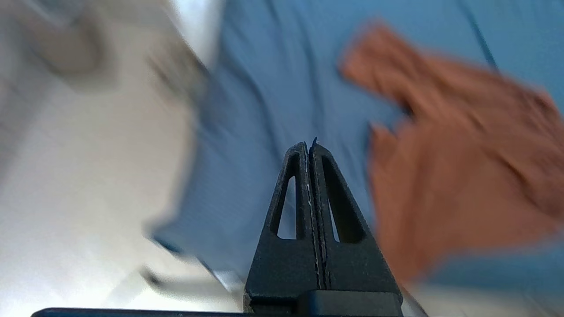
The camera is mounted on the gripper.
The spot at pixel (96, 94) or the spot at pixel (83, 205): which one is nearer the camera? spot at pixel (83, 205)
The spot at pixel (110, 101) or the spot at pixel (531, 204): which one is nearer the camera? spot at pixel (531, 204)
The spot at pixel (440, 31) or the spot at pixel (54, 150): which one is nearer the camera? spot at pixel (440, 31)
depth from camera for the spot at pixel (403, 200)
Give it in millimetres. 474
